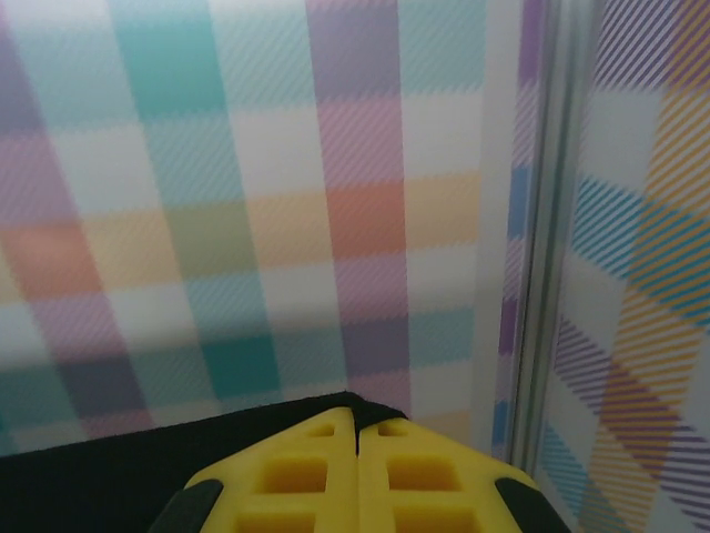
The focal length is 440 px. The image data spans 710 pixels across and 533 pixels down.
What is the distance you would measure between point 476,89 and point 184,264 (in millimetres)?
371

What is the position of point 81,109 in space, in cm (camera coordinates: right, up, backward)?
(-25.7, 15.2, -41.4)

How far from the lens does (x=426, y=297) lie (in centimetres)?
55.3

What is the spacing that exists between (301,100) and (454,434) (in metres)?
0.520

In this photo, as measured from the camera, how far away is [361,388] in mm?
599

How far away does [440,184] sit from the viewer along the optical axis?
1.622 ft

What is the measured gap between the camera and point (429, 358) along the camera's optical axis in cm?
59.3

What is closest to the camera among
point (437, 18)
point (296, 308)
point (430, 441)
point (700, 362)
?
point (430, 441)

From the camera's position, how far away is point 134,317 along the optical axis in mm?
510

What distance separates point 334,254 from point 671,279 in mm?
326

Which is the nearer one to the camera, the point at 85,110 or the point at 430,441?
the point at 430,441

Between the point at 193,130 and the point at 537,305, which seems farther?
the point at 537,305

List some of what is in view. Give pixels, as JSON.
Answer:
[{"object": "black cloth", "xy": [111, 478]}]

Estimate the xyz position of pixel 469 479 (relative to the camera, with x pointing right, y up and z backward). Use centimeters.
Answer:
(1.7, -3.1, -6.3)

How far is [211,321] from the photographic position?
52.6 cm

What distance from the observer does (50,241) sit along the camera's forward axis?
46.2 centimetres

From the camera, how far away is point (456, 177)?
493mm

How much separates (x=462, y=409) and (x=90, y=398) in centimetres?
50.4
